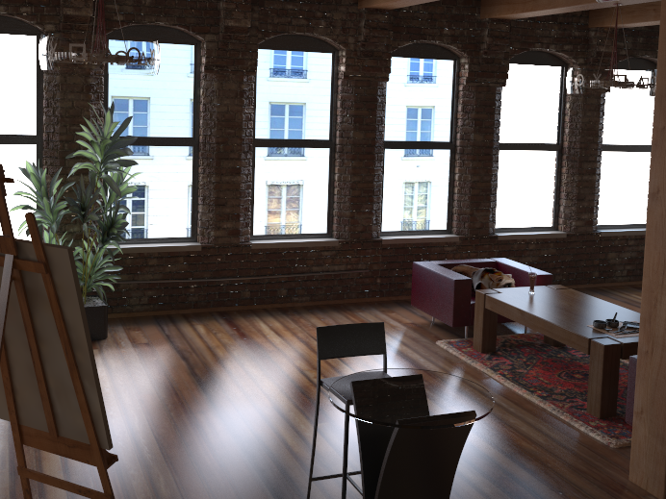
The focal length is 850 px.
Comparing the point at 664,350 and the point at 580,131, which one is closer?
the point at 664,350

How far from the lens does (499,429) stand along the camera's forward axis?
5.87 metres

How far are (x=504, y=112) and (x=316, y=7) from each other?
267cm

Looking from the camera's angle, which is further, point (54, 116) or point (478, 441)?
point (54, 116)

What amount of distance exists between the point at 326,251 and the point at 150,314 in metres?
1.91

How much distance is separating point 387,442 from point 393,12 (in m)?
5.96

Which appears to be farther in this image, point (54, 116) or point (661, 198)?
point (54, 116)

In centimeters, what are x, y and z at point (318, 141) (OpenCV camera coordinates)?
(-16, -114, 899)

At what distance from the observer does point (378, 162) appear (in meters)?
9.15

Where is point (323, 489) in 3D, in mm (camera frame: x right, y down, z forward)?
(-49, 1345, 4933)

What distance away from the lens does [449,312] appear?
7.85m

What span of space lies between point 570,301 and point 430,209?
8.90ft

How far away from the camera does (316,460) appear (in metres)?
5.32

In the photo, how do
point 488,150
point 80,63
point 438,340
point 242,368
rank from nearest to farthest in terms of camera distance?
point 80,63 < point 242,368 < point 438,340 < point 488,150

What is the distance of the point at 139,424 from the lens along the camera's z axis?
19.0 ft

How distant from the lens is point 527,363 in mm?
7262

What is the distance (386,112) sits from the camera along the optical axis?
364 inches

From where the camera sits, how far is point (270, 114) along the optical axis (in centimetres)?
879

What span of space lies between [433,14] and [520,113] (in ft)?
5.59

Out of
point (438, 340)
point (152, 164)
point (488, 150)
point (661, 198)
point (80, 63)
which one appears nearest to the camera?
point (661, 198)

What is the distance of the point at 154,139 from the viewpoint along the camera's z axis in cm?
838

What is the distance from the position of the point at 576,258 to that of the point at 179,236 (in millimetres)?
4769

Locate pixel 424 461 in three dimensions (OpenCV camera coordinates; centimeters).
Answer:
(39, 89, 370)
